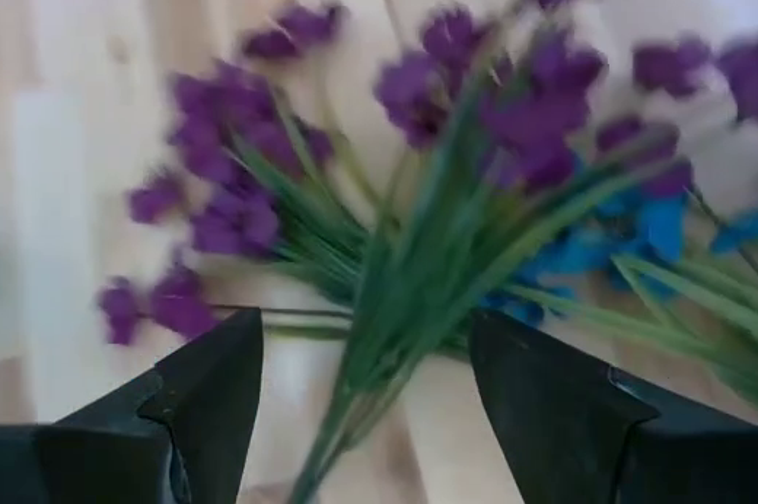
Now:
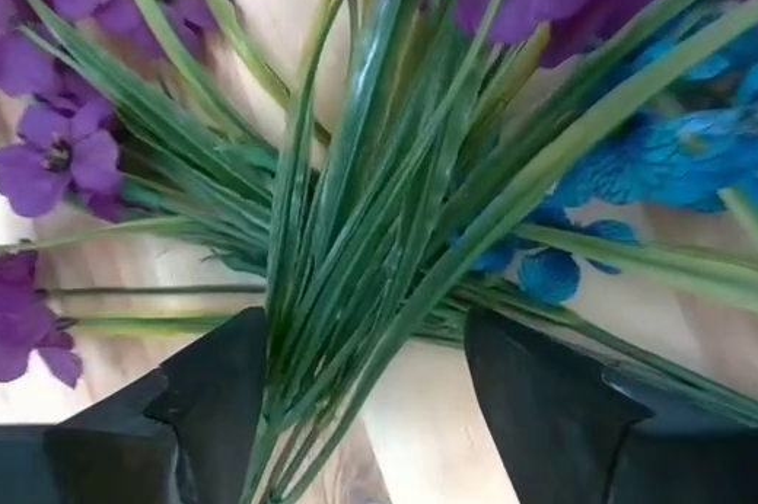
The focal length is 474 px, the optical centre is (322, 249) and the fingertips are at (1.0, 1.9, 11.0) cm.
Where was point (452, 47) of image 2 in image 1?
[471, 185]
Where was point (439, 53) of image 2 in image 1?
[465, 188]
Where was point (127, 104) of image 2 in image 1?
[281, 195]
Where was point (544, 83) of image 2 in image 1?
[524, 207]
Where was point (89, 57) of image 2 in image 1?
[259, 167]
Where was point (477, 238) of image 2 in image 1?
[479, 287]
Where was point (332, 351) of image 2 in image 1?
[390, 348]
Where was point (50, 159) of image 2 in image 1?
[229, 223]
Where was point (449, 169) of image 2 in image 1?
[467, 248]
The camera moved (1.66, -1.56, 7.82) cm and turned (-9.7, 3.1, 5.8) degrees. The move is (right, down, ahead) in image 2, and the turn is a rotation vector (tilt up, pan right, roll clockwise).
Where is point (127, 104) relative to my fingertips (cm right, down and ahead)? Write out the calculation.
Match in image 1: (281, 195)
Lens distortion: small
With the camera's turn undone = (281, 195) rotated by (9.7, -3.1, -5.8) degrees = (244, 117)
Parallax in x = 244 − 127 = 117 px
Pixels from centre = 244 − 322 = -78 px
Depth = (focal length × move right − pixels from centre × move ahead) / parallax = (474 × 1.66 − (-78) × 7.82) / 117 = (786.84 − (-609.96)) / 117 = 1396.8 / 117 = 11.9 cm
Right of the camera = (x − centre x) × depth / focal length = (127 − 322) × 11.9 / 474 = -4.9 cm
Down from the camera = (y − centre y) × depth / focal length = (104 − 249) × 11.9 / 474 = -3.6 cm
Offset = (right, down, depth) − fingertips = (-4.9, -3.6, 11.9) − (1.0, 1.9, 11.0) = (-5.9, -5.5, 0.9) cm
Would closing now pinch that exact spot? no
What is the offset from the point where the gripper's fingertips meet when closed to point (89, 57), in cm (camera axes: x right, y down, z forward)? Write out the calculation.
Match in image 1: (259, 167)
Lens distortion: small
With the camera's turn undone = (259, 167) rotated by (9.7, -3.1, -5.8) degrees = (217, 89)
Parallax in x = 217 − 89 = 128 px
Pixels from centre = 217 − 322 = -105 px
Depth = (focal length × move right − pixels from centre × move ahead) / parallax = (474 × 1.66 − (-105) × 7.82) / 128 = (786.84 − (-821.1)) / 128 = 1607.94 / 128 = 12.6 cm
Right of the camera = (x − centre x) × depth / focal length = (89 − 322) × 12.6 / 474 = -6.2 cm
Down from the camera = (y − centre y) × depth / focal length = (57 − 249) × 12.6 / 474 = -5.1 cm
Offset = (right, down, depth) − fingertips = (-6.2, -5.1, 12.6) − (1.0, 1.9, 11.0) = (-7.2, -7.0, 1.6) cm
Would closing now pinch that exact spot? no
